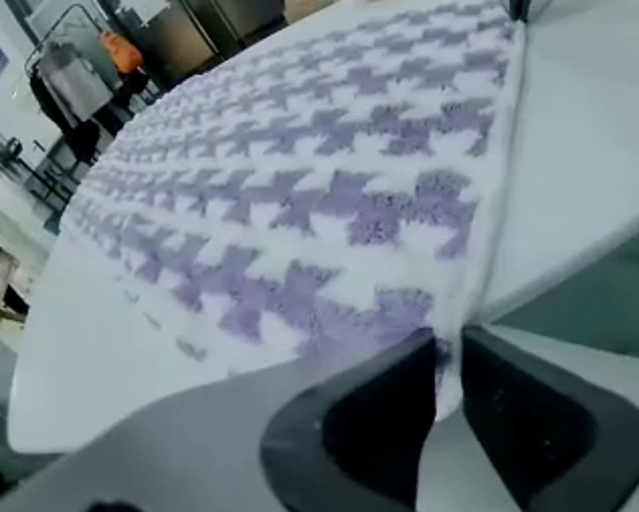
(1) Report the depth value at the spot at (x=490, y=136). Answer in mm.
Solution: 122
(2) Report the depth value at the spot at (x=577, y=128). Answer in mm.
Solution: 101
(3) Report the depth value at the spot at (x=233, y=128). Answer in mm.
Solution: 252
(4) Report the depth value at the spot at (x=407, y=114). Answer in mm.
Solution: 155
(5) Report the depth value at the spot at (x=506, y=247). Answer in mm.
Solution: 110
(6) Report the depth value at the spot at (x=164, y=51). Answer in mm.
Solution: 3325
